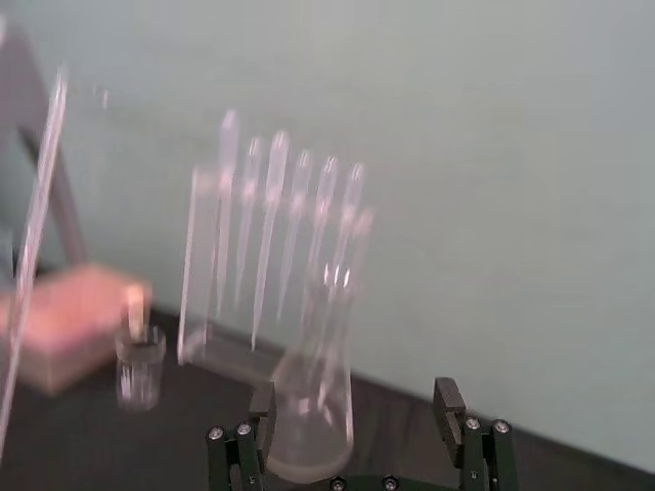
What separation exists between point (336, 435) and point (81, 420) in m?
0.202

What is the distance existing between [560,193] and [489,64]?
0.203 m

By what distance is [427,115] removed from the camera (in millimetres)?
583

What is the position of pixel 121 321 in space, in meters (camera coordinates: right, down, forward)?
(-0.203, 0.067, 0.387)

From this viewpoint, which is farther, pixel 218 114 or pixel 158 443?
pixel 218 114

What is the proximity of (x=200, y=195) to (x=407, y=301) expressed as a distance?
412 mm

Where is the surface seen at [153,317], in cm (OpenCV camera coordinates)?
(-20.7, 7.6, 46.6)

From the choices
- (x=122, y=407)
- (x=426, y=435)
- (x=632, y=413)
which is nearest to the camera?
(x=122, y=407)

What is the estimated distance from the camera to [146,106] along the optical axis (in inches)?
28.06

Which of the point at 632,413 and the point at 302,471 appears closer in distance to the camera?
the point at 302,471

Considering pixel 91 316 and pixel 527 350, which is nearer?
pixel 91 316

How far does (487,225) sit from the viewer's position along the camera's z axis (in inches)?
23.54

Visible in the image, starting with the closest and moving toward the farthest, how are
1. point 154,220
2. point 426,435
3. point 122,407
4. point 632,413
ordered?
point 122,407 < point 426,435 < point 632,413 < point 154,220

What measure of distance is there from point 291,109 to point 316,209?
350mm

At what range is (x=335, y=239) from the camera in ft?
2.094

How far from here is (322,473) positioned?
31.0 centimetres

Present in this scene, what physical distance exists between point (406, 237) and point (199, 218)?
36.2 centimetres

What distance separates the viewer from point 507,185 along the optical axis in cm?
57.7

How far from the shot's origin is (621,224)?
1.803 feet

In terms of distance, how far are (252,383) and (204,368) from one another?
5.1cm

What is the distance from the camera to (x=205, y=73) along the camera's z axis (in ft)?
2.182

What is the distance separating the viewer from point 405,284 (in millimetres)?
657

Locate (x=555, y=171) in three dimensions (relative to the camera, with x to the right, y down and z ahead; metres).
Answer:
(0.310, -0.112, 0.555)
